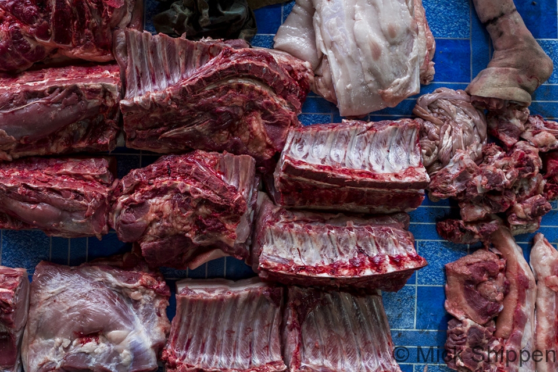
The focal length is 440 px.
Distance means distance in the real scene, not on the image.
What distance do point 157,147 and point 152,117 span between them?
254mm

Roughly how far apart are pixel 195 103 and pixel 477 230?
2537mm

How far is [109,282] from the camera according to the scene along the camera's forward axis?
351 cm

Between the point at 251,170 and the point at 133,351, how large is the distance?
1.70m

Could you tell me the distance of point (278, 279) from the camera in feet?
11.0

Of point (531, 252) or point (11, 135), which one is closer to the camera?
point (11, 135)

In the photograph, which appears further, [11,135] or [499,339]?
[499,339]

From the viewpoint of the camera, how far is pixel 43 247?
3697mm

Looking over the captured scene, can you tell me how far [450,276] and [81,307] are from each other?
10.1ft

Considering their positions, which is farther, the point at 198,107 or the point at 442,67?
the point at 442,67

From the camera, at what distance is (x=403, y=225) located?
351 centimetres

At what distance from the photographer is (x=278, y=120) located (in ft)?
11.0

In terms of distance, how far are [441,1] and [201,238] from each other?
2865 mm

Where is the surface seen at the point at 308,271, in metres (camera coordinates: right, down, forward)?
(0.22, 0.63, 3.22)

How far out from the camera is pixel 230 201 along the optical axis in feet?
10.4

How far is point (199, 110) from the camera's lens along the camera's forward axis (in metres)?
3.26

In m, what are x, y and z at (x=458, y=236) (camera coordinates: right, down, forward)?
(1.52, 0.43, 3.70)

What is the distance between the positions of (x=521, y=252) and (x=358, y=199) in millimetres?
1629

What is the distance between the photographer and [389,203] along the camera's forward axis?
135 inches

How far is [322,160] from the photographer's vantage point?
10.9 feet

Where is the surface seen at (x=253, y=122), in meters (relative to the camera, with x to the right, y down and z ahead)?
(-0.19, -0.48, 3.32)
